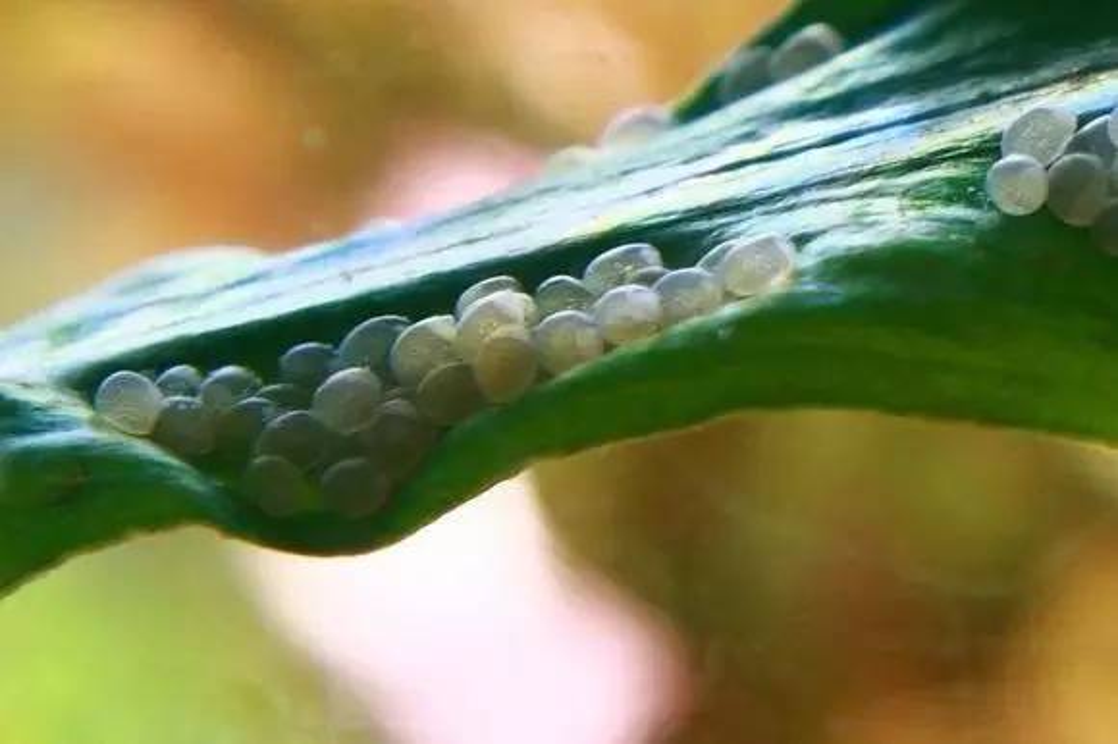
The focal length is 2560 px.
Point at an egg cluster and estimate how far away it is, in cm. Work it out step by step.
Pixel: (423, 374)
Edges: (105, 421), (793, 253)
Apparent span = √((793 − 105)² + (421 − 253)²) = 708 px
Real span ≈ 1.5 cm
Depth = focal length × real span / apparent span = 2560 × 1.5 / 708 = 5.4 cm
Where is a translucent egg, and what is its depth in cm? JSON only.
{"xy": [492, 320], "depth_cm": 5.5}
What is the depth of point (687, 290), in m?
0.053
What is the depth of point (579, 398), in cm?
5.1
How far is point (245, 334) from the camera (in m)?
0.058
